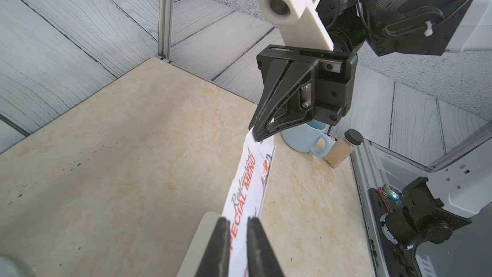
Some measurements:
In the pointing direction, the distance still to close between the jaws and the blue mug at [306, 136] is 36.0 centimetres.
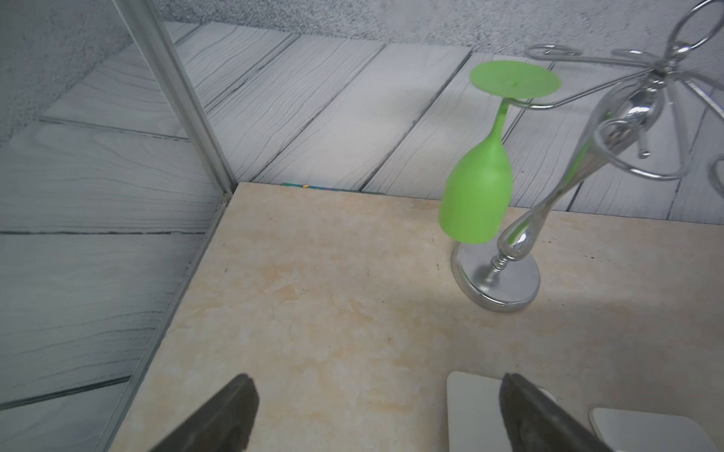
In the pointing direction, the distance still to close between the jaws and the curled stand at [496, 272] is 29.1 centimetres.
